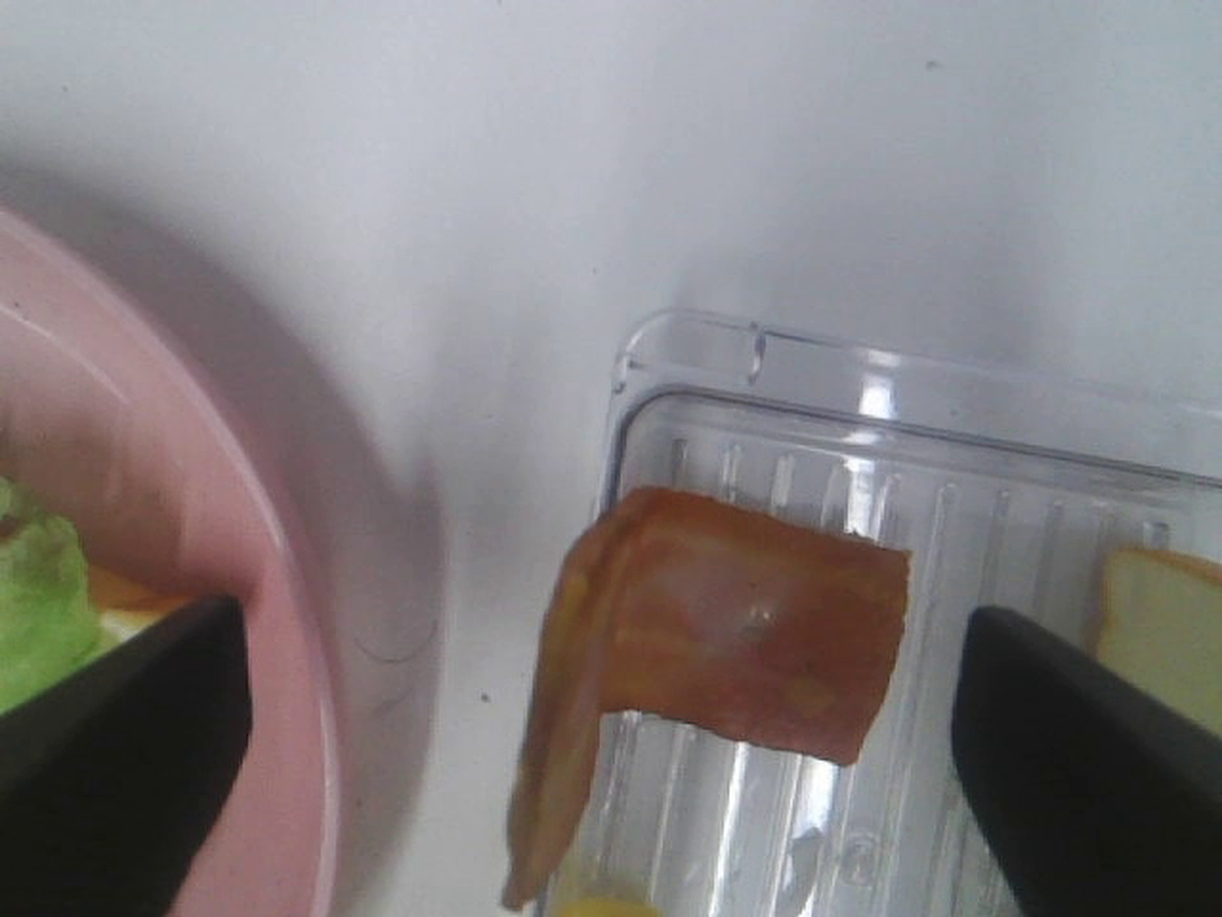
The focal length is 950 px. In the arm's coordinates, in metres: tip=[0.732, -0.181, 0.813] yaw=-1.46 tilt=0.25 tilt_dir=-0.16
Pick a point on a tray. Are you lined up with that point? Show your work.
Tray: pixel (1007, 476)
Where the gripper would land: (613, 672)
Gap right in the image ≈ 0.082 m
Gap up in the image ≈ 0.013 m
Image right, in the arm's axes = (cos(yaw), sin(yaw)) = (cos(-1.46), sin(-1.46)) = (0.111, -0.994)
Image up, in the arm's axes = (-sin(yaw), cos(yaw)) = (0.994, 0.111)
Move = gap right × image right + gap up × image up = 0.082 × (0.111, -0.994) + 0.013 × (0.994, 0.111) = (0.022, -0.080) m
Goal = tip + move = (0.732, -0.181) + (0.022, -0.080) = (0.754, -0.261) m
Length of the move = √(0.022² + (-0.080)²) = 0.083 m
Lined up (within 0.02 m)? 0.083 ≥ 0.02, so no
